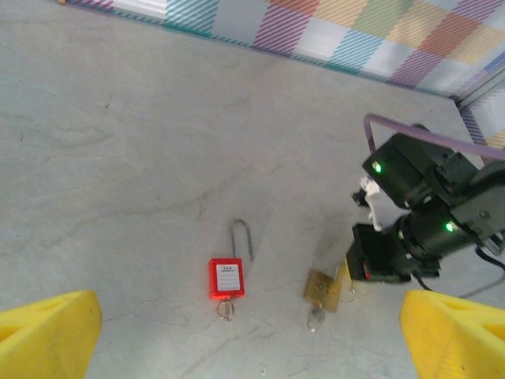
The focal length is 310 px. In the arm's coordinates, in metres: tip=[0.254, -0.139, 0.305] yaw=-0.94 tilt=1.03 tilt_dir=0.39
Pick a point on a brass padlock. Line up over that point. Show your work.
Brass padlock: at (321, 292)
Going straight down, the gripper lands at: (151, 353)
Gap right in the image ≈ 0.207 m
Gap up in the image ≈ 0.073 m
Image right, in the arm's axes = (cos(yaw), sin(yaw)) = (cos(-0.94), sin(-0.94)) = (0.590, -0.808)
Image up, in the arm's axes = (-sin(yaw), cos(yaw)) = (0.808, 0.590)
Move = gap right * image right + gap up * image up = 0.207 * (0.590, -0.808) + 0.073 * (0.808, 0.590) = (0.181, -0.124) m
Target = tip + move = (0.254, -0.139) + (0.181, -0.124) = (0.435, -0.263) m
Length of the move = sqrt(0.181^2 + (-0.124)^2) = 0.219 m
Already lined up (within 0.02 m)? 0.219 >= 0.02, so no
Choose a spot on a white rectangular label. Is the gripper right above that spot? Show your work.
White rectangular label: at (229, 278)
Going straight down, the gripper lands at: (151, 353)
Gap right in the image ≈ 0.076 m
Gap up in the image ≈ 0.079 m
Image right, in the arm's axes = (cos(yaw), sin(yaw)) = (cos(-0.94), sin(-0.94)) = (0.590, -0.808)
Image up, in the arm's axes = (-sin(yaw), cos(yaw)) = (0.808, 0.590)
Move = gap right * image right + gap up * image up = 0.076 * (0.590, -0.808) + 0.079 * (0.808, 0.590) = (0.109, -0.015) m
Target = tip + move = (0.254, -0.139) + (0.109, -0.015) = (0.363, -0.154) m
Length of the move = sqrt(0.109^2 + (-0.015)^2) = 0.110 m
Lined up (within 0.02 m)? 0.110 >= 0.02, so no
